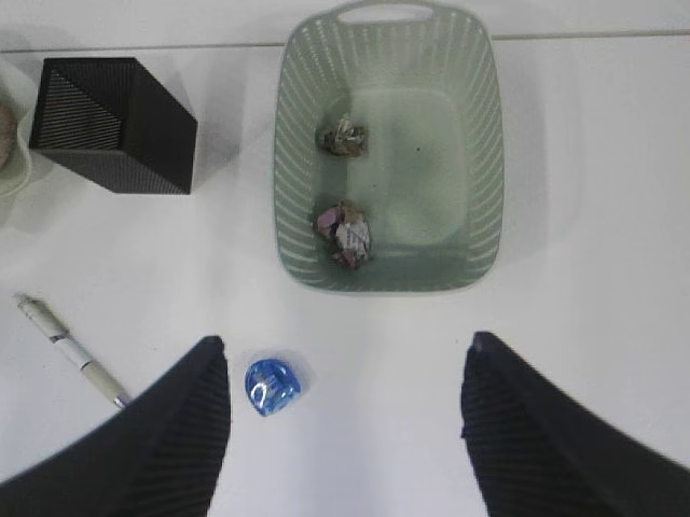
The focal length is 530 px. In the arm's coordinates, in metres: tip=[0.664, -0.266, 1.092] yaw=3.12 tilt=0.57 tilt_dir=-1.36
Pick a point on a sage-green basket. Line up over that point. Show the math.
Sage-green basket: pixel (413, 78)
Spot straight below the gripper: (389, 316)
Error right in the picture ≈ 0.023 m
Error up in the picture ≈ 0.202 m
Picture right, in the arm's axes = (cos(yaw), sin(yaw)) = (cos(3.12), sin(3.12)) = (-1.000, 0.022)
Picture up, in the arm's axes = (-sin(yaw), cos(yaw)) = (-0.022, -1.000)
Move = error right * picture right + error up * picture up = 0.023 * (-1.000, 0.022) + 0.202 * (-0.022, -1.000) = (-0.027, -0.201) m
Target = tip + move = (0.664, -0.266) + (-0.027, -0.201) = (0.637, -0.467) m
Length of the move = sqrt((-0.027)^2 + (-0.201)^2) = 0.203 m
Lined up already (within 0.02 m)? 0.203 >= 0.02, so no
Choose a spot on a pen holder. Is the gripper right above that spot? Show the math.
Pen holder: pixel (109, 123)
Spot straight below the gripper: (389, 316)
Error right in the picture ≈ -0.242 m
Error up in the picture ≈ 0.169 m
Picture right, in the arm's axes = (cos(yaw), sin(yaw)) = (cos(3.12), sin(3.12)) = (-1.000, 0.022)
Picture up, in the arm's axes = (-sin(yaw), cos(yaw)) = (-0.022, -1.000)
Move = error right * picture right + error up * picture up = -0.242 * (-1.000, 0.022) + 0.169 * (-0.022, -1.000) = (0.238, -0.174) m
Target = tip + move = (0.664, -0.266) + (0.238, -0.174) = (0.902, -0.440) m
Length of the move = sqrt(0.238^2 + (-0.174)^2) = 0.295 m
Lined up (within 0.02 m)? 0.295 >= 0.02, so no
